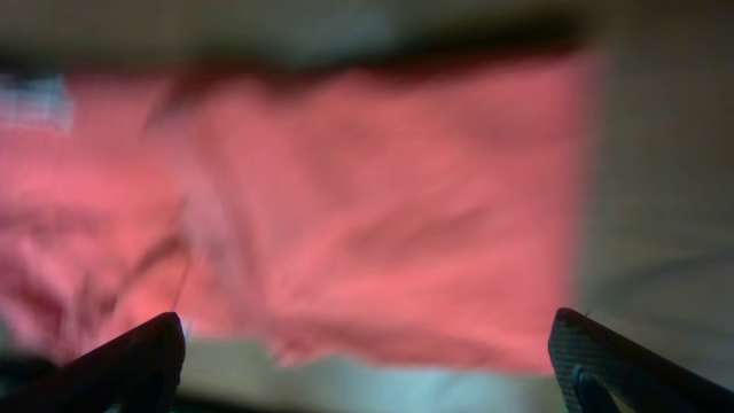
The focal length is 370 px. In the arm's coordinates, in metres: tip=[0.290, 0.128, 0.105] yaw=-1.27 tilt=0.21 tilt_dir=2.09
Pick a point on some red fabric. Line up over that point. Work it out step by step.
Red fabric: at (371, 187)
Spot straight below the gripper: (410, 169)
Offset right in the image: about -0.021 m
Offset up in the image: about -0.012 m
Image right, in the arm's axes = (cos(yaw), sin(yaw)) = (cos(-1.27), sin(-1.27)) = (0.296, -0.955)
Image up, in the arm's axes = (-sin(yaw), cos(yaw)) = (0.955, 0.296)
Move = offset right * image right + offset up * image up = -0.021 * (0.296, -0.955) + (-0.012) * (0.955, 0.296) = (-0.018, 0.017) m
New position = tip + move = (0.290, 0.128) + (-0.018, 0.017) = (0.272, 0.145) m
Distance to move = sqrt((-0.018)^2 + 0.017^2) = 0.025 m
Lined up before the move (within 0.02 m)? 0.025 >= 0.02, so no
